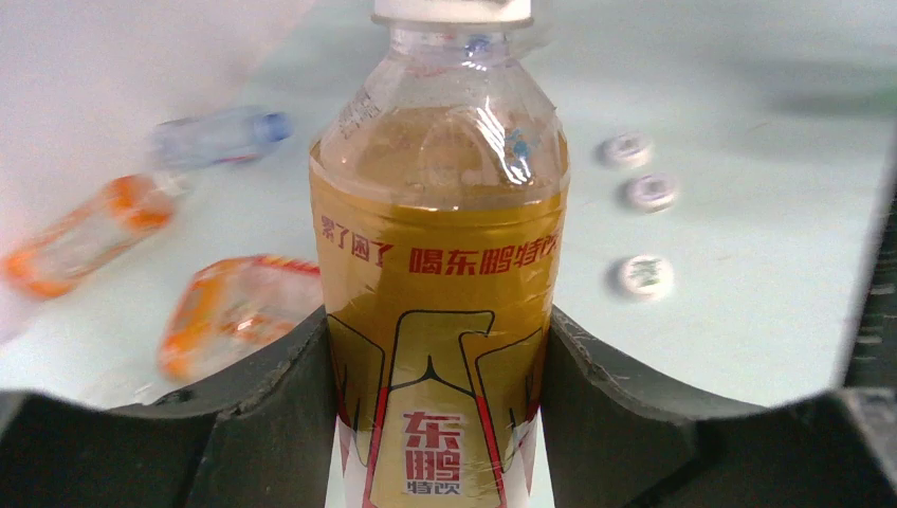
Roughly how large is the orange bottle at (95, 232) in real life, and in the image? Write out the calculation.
Physical size ≈ 21.1 cm
Edge pixels: (16, 287), (180, 174)
Apparent size = √((180 − 16)² + (287 − 174)²) = 199 px
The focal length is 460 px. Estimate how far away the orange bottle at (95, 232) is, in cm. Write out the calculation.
Distance from the camera = focal length × physical size ÷ apparent size = 460 × 21.1 ÷ 199 = 48.8 cm
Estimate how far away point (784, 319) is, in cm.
27.0
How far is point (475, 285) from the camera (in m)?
0.090
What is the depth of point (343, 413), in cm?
12.1
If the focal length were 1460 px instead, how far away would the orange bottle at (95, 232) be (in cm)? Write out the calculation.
Distance from the camera = focal length × physical size ÷ apparent size = 1460 × 21.1 ÷ 199 = 154.8 cm
